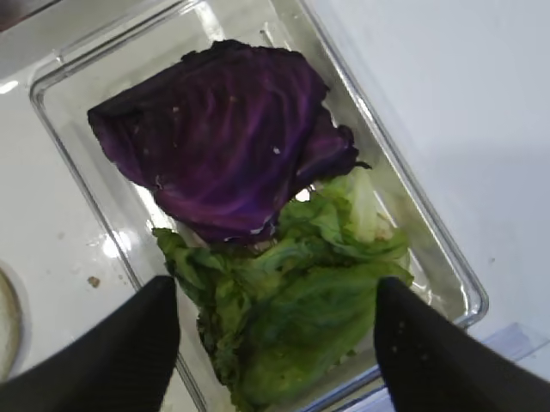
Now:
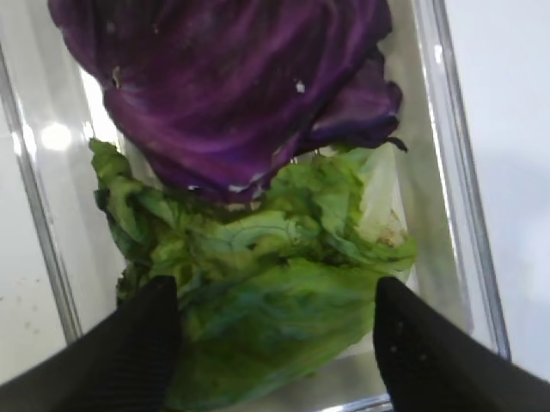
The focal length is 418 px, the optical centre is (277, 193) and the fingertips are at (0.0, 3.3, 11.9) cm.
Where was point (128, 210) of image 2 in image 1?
[190, 268]
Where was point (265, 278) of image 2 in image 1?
[294, 287]
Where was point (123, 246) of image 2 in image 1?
[194, 296]
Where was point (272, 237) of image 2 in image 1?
[292, 257]
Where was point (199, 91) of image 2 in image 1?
[213, 174]
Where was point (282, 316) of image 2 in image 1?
[315, 312]
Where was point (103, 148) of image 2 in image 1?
[162, 232]
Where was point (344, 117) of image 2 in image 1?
[316, 159]
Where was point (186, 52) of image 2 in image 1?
[197, 153]
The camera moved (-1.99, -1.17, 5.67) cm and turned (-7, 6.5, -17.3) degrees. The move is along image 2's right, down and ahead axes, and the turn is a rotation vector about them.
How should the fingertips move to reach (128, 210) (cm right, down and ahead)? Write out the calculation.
Match in image 1: (190, 268)
Lens distortion: small
Without the rotation = (190, 268) rotated by (7, -6.5, 17.3) degrees = (130, 182)
Disparity in y = 182 - 210 = -28 px
Pixels from centre = 182 - 193 = -11 px
Depth = (focal length · move down - pixels from centre · move ahead) / disparity = (418 · (-1.17) - (-11) · 5.67) / (-28) = (-489.06 - (-62.37)) / (-28) = -426.69 / (-28) = 15.2 cm
Right of the camera = (x - centre x) · depth / focal length = (128 - 277) · 15.2 / 418 = -5.4 cm
Down from the camera = (y - centre y) · depth / focal length = (210 - 193) · 15.2 / 418 = 0.6 cm
Offset = (right, down, depth) - fingertips = (-5.4, 0.6, 15.2) - (0.0, 3.3, 11.9) = (-5.4, -2.7, 3.3) cm
Between the fingers? no
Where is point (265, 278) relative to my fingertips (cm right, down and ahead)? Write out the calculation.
Match in image 1: (294, 287)
Lens distortion: small
Without the rotation = (294, 287) rotated by (7, -6.5, 17.3) degrees = (227, 229)
Disparity in y = 229 - 278 = -49 px
Pixels from centre = 229 - 193 = 36 px
Depth = (focal length · move down - pixels from centre · move ahead) / disparity = (418 · (-1.17) - 36 · 5.67) / (-49) = (-489.06 - 204.12) / (-49) = -693.18 / (-49) = 14.1 cm
Right of the camera = (x - centre x) · depth / focal length = (265 - 277) · 14.1 / 418 = -0.4 cm
Down from the camera = (y - centre y) · depth / focal length = (278 - 193) · 14.1 / 418 = 2.9 cm
Offset = (right, down, depth) - fingertips = (-0.4, 2.9, 14.1) - (0.0, 3.3, 11.9) = (-0.4, -0.4, 2.2) cm
Between the fingers? no
